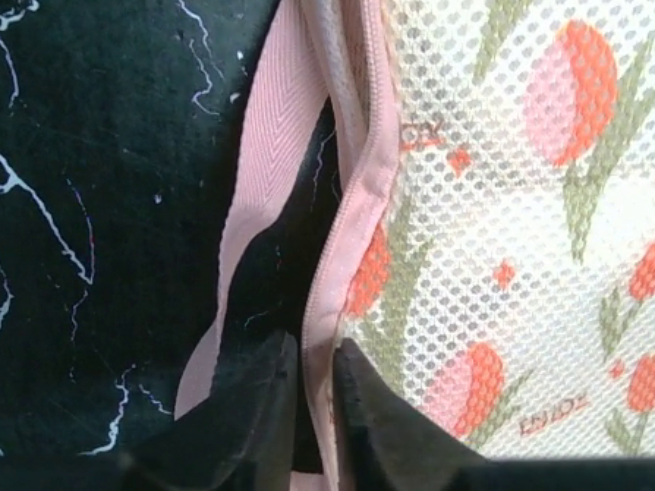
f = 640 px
The distance between the camera and the surface at (298, 94) comes out to one hundred forty-four millimetres.
Relative to the camera, the surface at (641, 34) sits at a depth of one hundred thirty-three millimetres.
The real-world distance between the surface at (10, 390) and the surface at (35, 88) is approximately seventy-six millimetres.
The 3D distance between the surface at (641, 34) and the surface at (173, 117) comes to one hundred one millimetres.
